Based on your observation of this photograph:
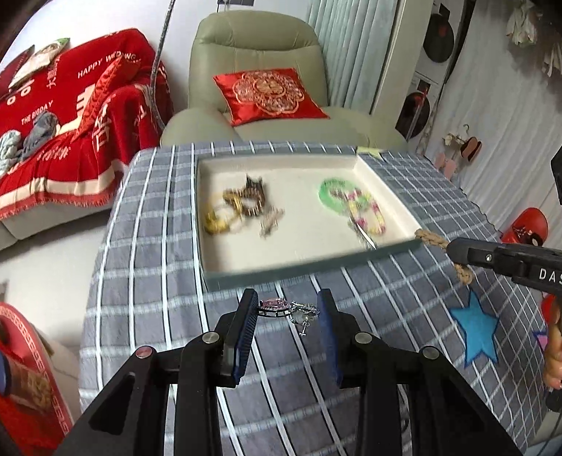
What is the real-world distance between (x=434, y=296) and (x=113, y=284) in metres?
0.378

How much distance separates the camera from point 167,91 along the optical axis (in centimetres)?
105.5

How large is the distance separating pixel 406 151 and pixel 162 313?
100.7cm

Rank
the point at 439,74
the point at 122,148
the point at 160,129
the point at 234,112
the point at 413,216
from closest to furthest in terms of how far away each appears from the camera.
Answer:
the point at 413,216 < the point at 122,148 < the point at 160,129 < the point at 234,112 < the point at 439,74

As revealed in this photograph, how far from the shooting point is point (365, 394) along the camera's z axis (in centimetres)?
5.0

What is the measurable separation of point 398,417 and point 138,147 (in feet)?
2.966

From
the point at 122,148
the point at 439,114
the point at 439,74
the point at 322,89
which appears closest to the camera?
the point at 122,148

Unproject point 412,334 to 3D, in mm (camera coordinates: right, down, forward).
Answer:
(140, 114, 193)

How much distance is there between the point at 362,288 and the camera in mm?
230

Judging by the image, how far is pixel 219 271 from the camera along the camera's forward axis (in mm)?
221

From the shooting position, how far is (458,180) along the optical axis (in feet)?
5.827

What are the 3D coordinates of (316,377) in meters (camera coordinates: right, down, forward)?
(0.030, 0.127, 0.161)

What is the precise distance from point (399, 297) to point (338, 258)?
93 millimetres

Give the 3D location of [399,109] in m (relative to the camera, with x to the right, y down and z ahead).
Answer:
(0.749, -0.772, 1.163)

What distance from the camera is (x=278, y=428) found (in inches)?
4.95

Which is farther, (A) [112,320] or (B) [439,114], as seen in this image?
(B) [439,114]

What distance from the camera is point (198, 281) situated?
0.212 meters

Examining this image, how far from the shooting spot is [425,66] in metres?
1.223

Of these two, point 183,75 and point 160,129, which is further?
point 183,75

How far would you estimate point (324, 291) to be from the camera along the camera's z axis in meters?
0.114

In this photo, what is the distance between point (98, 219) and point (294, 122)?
1.074m

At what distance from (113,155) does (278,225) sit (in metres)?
0.740

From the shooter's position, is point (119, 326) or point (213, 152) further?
point (213, 152)
